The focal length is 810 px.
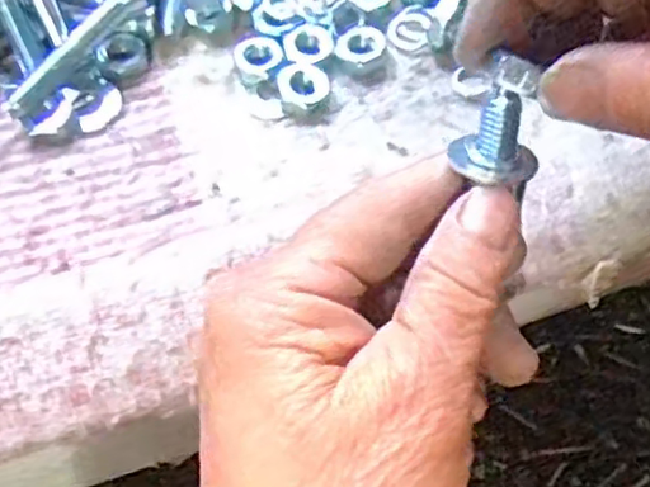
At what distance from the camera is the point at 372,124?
263 mm

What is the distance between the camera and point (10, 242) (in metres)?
0.240

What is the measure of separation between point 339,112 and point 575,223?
8.3 centimetres

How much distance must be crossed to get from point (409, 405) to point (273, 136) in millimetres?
130

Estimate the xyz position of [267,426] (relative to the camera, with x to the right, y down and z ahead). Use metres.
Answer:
(-0.011, 0.034, 0.153)

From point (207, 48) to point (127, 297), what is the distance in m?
0.101

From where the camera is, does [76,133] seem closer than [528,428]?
Yes

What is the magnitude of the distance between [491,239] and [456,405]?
0.131ft

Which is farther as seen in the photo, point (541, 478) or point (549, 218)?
point (541, 478)

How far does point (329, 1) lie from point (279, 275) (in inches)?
5.62

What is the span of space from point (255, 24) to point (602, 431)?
47.6 cm

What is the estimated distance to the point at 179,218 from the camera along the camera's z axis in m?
0.245

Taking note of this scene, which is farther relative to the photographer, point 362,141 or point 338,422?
point 362,141

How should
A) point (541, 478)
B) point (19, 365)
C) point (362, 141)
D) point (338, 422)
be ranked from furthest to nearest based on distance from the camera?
1. point (541, 478)
2. point (362, 141)
3. point (19, 365)
4. point (338, 422)

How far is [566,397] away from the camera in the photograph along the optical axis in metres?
0.655

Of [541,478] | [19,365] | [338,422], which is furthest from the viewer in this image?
[541,478]

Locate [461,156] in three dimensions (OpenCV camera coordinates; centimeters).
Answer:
(3.2, -2.0, 18.8)

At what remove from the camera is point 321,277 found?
17.1cm

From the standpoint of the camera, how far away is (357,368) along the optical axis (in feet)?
0.523

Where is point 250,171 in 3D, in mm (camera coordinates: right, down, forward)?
(-23, -22, 254)

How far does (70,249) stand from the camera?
0.777 ft

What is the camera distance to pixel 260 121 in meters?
0.266

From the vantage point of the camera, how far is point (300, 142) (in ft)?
0.854
